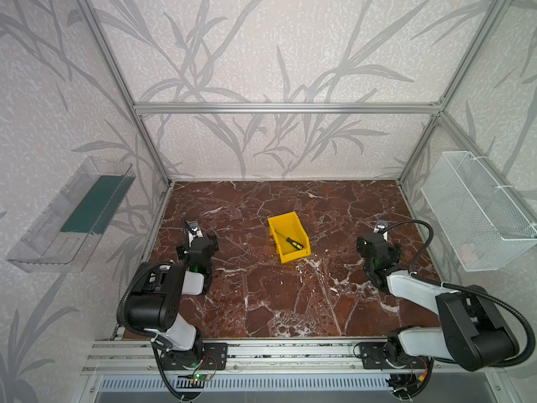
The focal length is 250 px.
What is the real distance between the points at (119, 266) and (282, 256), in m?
0.600
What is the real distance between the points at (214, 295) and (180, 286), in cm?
40.8
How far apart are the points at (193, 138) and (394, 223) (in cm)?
96.3
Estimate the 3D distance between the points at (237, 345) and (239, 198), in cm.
60.6
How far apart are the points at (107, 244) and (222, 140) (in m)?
0.598
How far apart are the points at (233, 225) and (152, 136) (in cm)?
52.0
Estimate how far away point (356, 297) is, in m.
0.874
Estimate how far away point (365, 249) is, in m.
0.735
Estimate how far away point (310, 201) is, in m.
1.159
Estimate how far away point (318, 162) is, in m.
1.211
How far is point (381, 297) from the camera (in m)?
0.873
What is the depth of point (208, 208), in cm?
112.8
